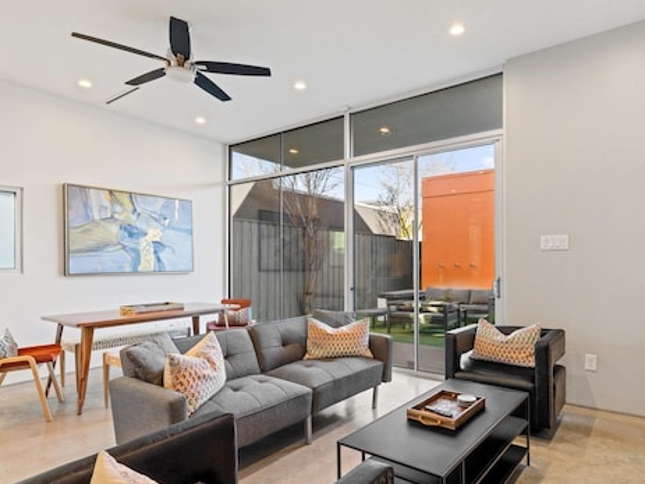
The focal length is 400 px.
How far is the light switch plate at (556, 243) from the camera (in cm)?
364.5
